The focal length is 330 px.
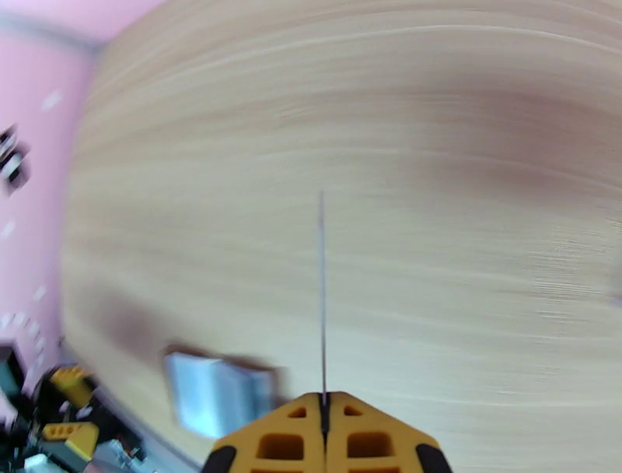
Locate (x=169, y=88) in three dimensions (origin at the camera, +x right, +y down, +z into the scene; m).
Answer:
(-0.208, -0.210, 0.364)

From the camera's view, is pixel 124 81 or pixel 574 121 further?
pixel 124 81

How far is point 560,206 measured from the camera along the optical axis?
185 mm

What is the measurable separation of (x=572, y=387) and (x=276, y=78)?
377mm

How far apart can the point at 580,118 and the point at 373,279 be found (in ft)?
0.700

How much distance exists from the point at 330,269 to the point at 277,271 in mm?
50

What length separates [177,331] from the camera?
33.9 centimetres

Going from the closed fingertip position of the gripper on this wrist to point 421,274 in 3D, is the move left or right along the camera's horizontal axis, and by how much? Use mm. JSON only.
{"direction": "right", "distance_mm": 68}

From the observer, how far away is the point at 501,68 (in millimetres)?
200

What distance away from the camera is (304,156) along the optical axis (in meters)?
0.272

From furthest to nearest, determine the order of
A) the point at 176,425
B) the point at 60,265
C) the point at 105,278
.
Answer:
1. the point at 60,265
2. the point at 105,278
3. the point at 176,425

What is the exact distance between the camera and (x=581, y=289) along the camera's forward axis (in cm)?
17.6

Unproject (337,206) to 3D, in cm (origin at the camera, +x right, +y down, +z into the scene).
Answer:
(1.1, -3.0, 25.8)

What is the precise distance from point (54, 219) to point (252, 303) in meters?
0.632

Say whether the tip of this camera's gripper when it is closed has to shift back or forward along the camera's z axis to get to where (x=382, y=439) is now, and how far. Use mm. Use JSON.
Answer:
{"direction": "back", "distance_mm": 22}

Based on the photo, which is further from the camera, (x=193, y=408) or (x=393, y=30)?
(x=193, y=408)

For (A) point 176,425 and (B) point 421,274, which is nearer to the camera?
(B) point 421,274

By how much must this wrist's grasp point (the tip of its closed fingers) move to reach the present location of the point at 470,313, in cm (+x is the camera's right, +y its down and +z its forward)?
(10.2, 0.0, 12.3)

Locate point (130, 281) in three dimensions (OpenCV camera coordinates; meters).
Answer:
(-0.263, 0.049, 0.383)

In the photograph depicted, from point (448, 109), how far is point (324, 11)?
0.170 metres

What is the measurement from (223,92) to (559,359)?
40.2cm

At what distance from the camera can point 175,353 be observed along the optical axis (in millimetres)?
324

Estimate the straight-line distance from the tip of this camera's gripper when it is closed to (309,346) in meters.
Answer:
0.181

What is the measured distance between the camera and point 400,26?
23.5 centimetres

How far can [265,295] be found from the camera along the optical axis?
286 millimetres

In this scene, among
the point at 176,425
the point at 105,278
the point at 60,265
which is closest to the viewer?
the point at 176,425

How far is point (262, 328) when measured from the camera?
0.287 m
